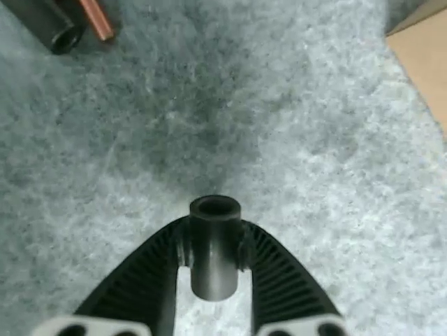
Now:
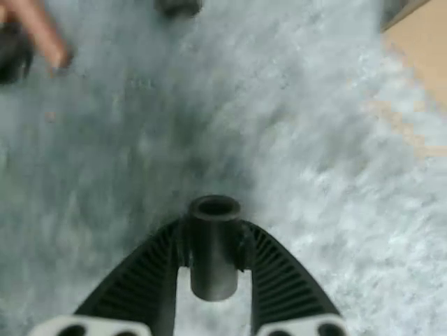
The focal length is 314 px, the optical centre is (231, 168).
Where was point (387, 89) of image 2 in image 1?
[382, 88]
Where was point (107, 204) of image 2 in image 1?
[134, 162]
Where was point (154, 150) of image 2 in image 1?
[175, 122]
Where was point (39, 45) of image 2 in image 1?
[90, 23]
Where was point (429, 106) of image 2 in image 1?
[419, 106]
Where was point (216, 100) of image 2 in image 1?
[230, 84]
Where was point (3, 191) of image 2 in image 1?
[52, 143]
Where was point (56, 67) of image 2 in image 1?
[101, 43]
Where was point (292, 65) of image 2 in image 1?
[299, 60]
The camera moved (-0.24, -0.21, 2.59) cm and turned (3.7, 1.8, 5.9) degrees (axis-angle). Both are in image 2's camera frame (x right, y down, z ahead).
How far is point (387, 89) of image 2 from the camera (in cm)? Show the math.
In image 1: (382, 88)
Lens distortion: small
With the camera's turn undone = (382, 88) rotated by (-3.7, -1.8, -5.9) degrees = (360, 96)
Shift in x = 360 − 387 = -27 px
Pixels from centre = 360 − 231 = 129 px
Depth = (focal length × move right − pixels from centre × move ahead) / shift = (314 × (-0.24) − 129 × 2.59) / (-27) = (-75.36 − 334.11) / (-27) = -409.47 / (-27) = 15.2 cm
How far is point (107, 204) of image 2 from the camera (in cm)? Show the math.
In image 1: (134, 162)
Lens distortion: small
With the camera's turn undone = (134, 162) rotated by (-3.7, -1.8, -5.9) degrees = (124, 193)
Shift in x = 124 − 107 = 17 px
Pixels from centre = 124 − 231 = -107 px
Depth = (focal length × move right − pixels from centre × move ahead) / shift = (314 × (-0.24) − (-107) × 2.59) / 17 = (-75.36 − (-277.13)) / 17 = 201.77 / 17 = 11.9 cm
